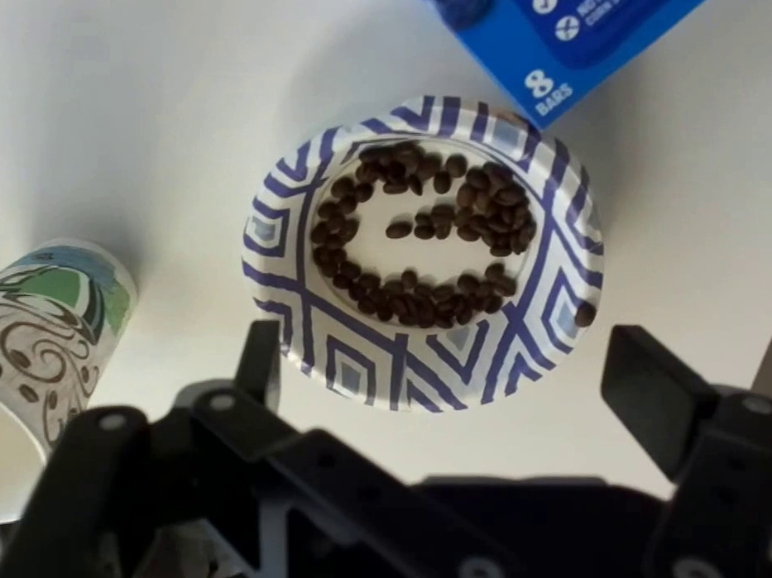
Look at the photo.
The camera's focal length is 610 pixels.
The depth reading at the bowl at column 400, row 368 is 11.1 in.
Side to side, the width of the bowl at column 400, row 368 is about 5.4 in.
